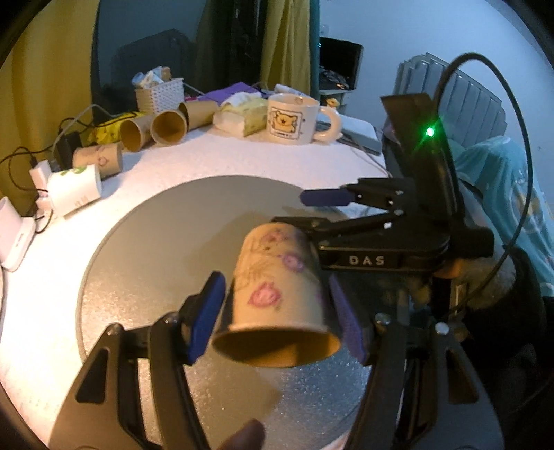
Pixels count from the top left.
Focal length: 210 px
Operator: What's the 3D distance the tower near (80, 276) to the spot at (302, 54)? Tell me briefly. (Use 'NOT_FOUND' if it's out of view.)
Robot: NOT_FOUND
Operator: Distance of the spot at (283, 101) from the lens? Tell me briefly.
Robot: I'd estimate 374 millimeters.
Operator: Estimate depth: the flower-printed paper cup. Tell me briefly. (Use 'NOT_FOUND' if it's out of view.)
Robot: Somewhere near 90 millimeters.
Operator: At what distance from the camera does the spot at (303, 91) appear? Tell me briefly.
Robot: I'd say 980 millimeters.
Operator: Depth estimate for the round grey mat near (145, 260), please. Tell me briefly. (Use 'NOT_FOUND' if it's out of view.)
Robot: It's roughly 175 millimeters from the lens.
